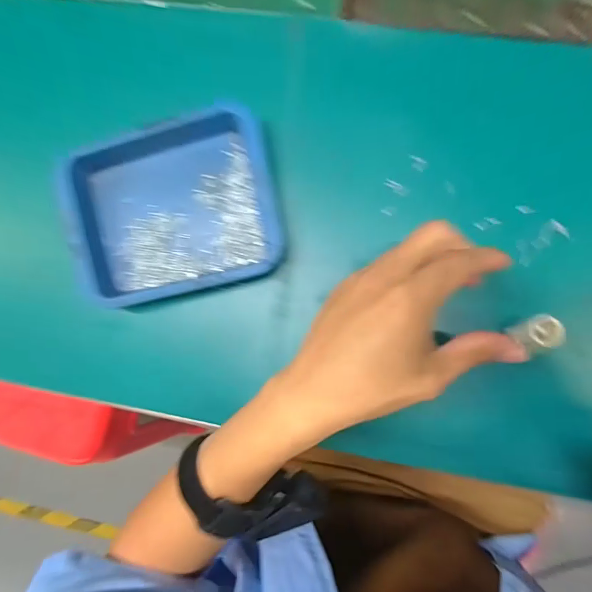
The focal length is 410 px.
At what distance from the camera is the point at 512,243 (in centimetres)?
29.8

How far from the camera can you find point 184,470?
0.251 meters

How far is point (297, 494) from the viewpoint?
266 millimetres

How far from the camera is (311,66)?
0.319 m

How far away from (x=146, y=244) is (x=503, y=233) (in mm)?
265

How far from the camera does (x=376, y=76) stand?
0.313 meters

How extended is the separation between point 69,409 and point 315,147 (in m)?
0.551

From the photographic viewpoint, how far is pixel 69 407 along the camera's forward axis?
2.005 ft

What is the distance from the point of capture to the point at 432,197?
308mm

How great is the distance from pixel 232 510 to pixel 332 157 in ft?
0.847

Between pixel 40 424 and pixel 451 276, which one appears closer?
pixel 451 276

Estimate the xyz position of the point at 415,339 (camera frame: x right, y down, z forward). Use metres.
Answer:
(0.059, 0.023, 0.200)

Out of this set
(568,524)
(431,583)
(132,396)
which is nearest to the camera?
(431,583)

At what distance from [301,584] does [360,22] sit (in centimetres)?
38.2

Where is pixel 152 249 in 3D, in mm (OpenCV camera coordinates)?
(-113, -34, 326)

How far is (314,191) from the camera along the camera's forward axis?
31.9 centimetres

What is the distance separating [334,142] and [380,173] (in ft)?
0.133

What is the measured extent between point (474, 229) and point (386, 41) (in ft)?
0.471

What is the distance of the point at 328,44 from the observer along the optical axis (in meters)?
0.318

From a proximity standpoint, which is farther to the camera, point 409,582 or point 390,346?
point 409,582

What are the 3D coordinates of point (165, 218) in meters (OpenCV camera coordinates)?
(-0.102, -0.058, 0.329)

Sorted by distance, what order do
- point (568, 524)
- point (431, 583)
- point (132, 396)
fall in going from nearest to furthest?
point (431, 583), point (568, 524), point (132, 396)

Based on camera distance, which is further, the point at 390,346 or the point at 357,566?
the point at 357,566
